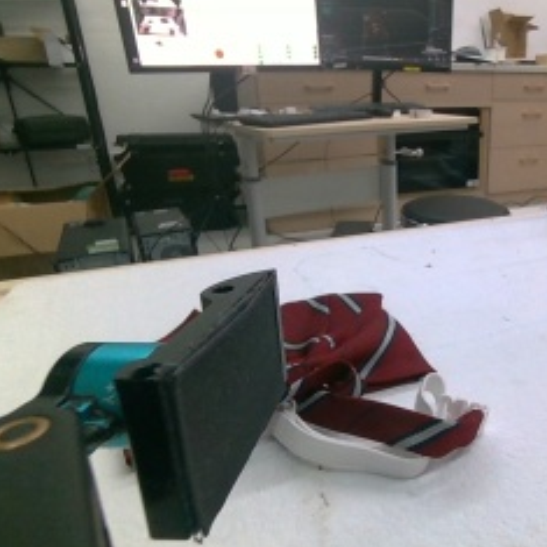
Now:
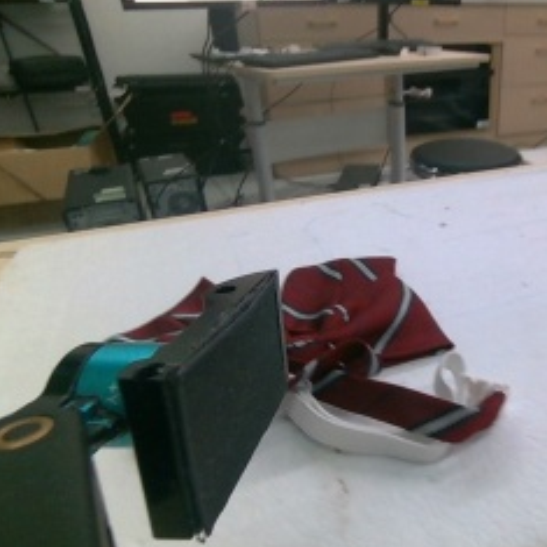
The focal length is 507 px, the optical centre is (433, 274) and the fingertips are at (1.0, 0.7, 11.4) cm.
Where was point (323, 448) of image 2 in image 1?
[306, 464]
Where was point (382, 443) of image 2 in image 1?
[364, 458]
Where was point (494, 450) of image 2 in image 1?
[472, 466]
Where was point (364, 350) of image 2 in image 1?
[349, 371]
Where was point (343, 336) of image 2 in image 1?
[329, 360]
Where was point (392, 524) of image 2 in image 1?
[370, 535]
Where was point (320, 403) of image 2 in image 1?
[304, 422]
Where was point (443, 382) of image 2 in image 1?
[424, 401]
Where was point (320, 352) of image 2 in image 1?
[306, 373]
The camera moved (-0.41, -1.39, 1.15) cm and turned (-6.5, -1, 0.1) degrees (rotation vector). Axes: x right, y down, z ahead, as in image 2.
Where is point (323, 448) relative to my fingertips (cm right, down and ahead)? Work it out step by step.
Match in image 1: (306, 464)
Lens distortion: small
With the camera's turn undone = (306, 464) rotated by (6.5, 1, -0.1) degrees = (320, 400)
Disparity in y = 400 - 448 = -48 px
Pixels from centre = 400 - 274 = 126 px
Depth = (focal length · move down - pixels from centre · move ahead) / disparity = (507 · (-1.39) - 126 · 1.15) / (-48) = (-704.73 - 144.9) / (-48) = -849.63 / (-48) = 17.7 cm
Right of the camera = (x - centre x) · depth / focal length = (323 - 433) · 17.7 / 507 = -3.8 cm
Down from the camera = (y - centre y) · depth / focal length = (448 - 274) · 17.7 / 507 = 6.1 cm
From the fingertips = (right, down, depth) - fingertips = (-3.8, 6.1, 17.7) - (1.0, 0.7, 11.4) = (-4.8, 5.4, 6.3) cm
Is that point where the fingertips would close? no
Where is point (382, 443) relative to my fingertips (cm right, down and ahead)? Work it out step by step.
Match in image 1: (364, 458)
Lens distortion: small
With the camera's turn undone = (364, 458) rotated by (6.5, 1, -0.1) degrees = (375, 395)
Disparity in y = 395 - 443 = -48 px
Pixels from centre = 395 - 274 = 121 px
Depth = (focal length · move down - pixels from centre · move ahead) / disparity = (507 · (-1.39) - 121 · 1.15) / (-48) = (-704.73 - 139.15) / (-48) = -843.88 / (-48) = 17.6 cm
Right of the camera = (x - centre x) · depth / focal length = (382 - 433) · 17.6 / 507 = -1.8 cm
Down from the camera = (y - centre y) · depth / focal length = (443 - 274) · 17.6 / 507 = 5.9 cm
From the fingertips = (right, down, depth) - fingertips = (-1.8, 5.9, 17.6) - (1.0, 0.7, 11.4) = (-2.8, 5.2, 6.2) cm
Is that point where the fingertips would close? no
